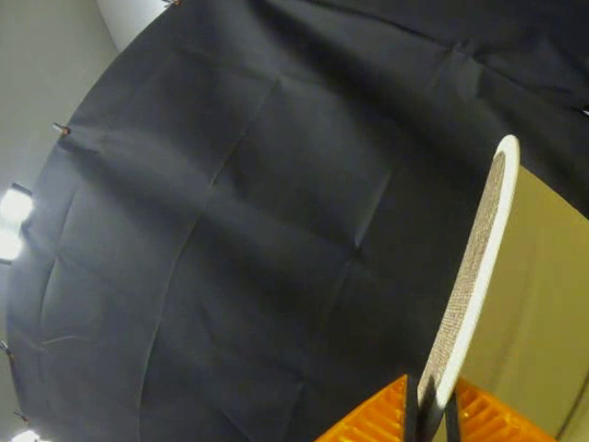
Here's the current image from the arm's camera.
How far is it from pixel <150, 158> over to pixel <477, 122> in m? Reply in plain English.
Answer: The distance separating pixel <150, 158> and pixel <477, 122> is roughly 0.834 m.
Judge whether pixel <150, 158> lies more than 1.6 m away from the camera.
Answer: no
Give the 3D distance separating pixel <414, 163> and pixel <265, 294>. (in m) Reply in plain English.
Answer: The distance from pixel <414, 163> to pixel <265, 294> is 0.481 m.
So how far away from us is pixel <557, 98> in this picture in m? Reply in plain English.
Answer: From the viewpoint of this photo, pixel <557, 98> is 0.667 m away.
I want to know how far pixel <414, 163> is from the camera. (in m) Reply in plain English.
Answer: Relative to the camera, pixel <414, 163> sits at a depth of 0.784 m.
